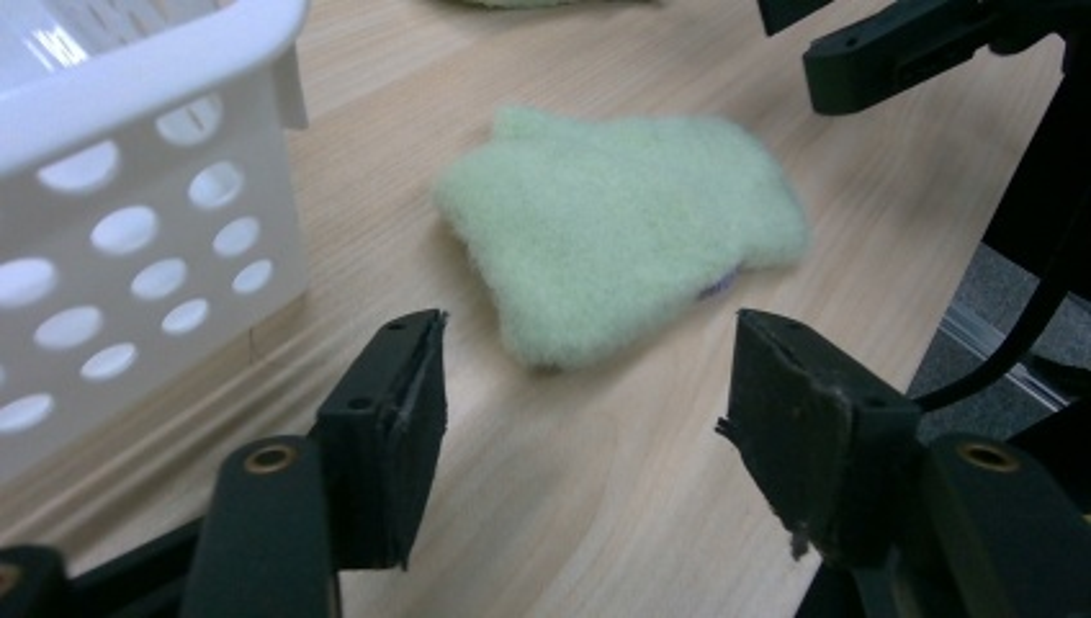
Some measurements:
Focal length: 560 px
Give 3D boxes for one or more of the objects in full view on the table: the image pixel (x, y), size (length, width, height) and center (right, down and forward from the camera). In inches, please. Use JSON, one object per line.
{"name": "light green fuzzy cloth", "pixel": [587, 240], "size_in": [4.2, 3.5, 0.9], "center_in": [0.8, -1.3, 6.7]}

